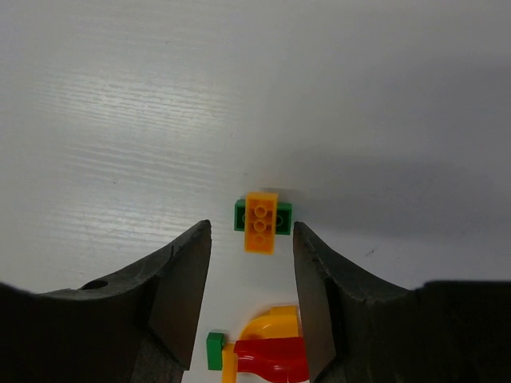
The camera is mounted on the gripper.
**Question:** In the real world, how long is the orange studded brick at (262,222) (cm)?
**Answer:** 3 cm

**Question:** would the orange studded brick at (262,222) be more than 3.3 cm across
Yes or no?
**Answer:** no

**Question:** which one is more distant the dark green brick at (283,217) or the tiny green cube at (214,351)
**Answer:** the tiny green cube

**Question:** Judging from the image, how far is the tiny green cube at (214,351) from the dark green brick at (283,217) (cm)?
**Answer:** 10 cm

